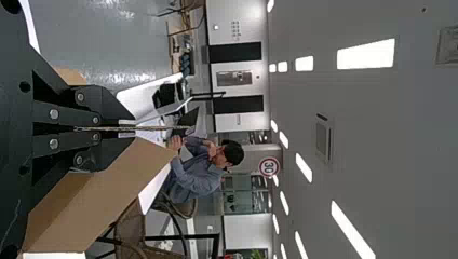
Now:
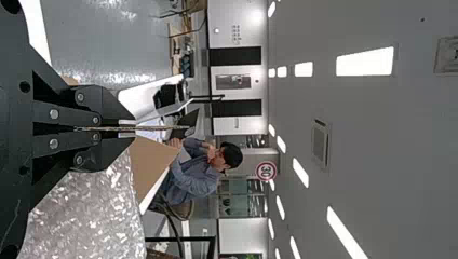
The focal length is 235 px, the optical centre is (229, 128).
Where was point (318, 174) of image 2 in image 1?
[321, 169]
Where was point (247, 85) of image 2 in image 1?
[248, 81]
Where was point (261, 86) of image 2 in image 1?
[263, 82]
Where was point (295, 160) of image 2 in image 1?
[298, 155]
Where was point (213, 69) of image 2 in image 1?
[213, 66]
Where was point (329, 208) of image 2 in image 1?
[333, 202]
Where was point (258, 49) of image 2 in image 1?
[258, 44]
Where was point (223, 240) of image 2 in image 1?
[228, 236]
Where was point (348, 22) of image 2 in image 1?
[348, 14]
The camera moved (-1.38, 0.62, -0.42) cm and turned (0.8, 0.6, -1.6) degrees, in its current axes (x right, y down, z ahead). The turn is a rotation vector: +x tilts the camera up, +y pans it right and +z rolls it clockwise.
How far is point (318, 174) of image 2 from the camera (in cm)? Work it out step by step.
Same point in image 1: (321, 169)
Lens distortion: small
With the camera's turn undone = (321, 169) rotated by (-0.8, -0.6, 1.6) degrees = (317, 175)
Parallax in x = 317 - 318 = -1 px, too small to triangulate
Depth ~ 441.0 cm
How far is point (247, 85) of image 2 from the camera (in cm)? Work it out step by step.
Same point in image 1: (248, 81)
Lens distortion: small
With the camera's turn undone = (248, 81) rotated by (-0.8, -0.6, 1.6) degrees = (247, 85)
Parallax in x = 247 - 247 = 0 px, too small to triangulate
Depth ~ 1010.1 cm
